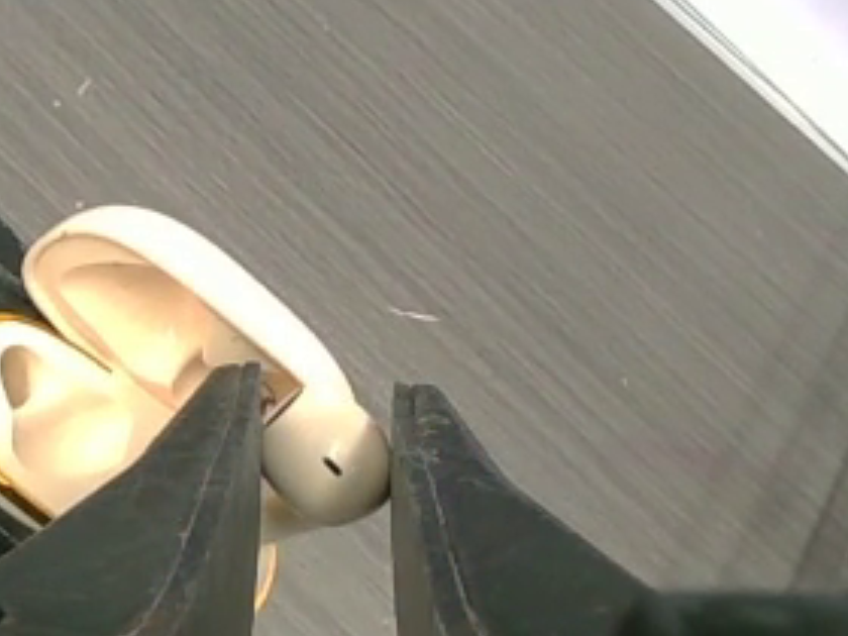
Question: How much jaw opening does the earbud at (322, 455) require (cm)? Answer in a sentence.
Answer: I'd put it at 1.6 cm.

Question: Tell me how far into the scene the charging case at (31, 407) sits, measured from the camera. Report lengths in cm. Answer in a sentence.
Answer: The depth is 14.8 cm.

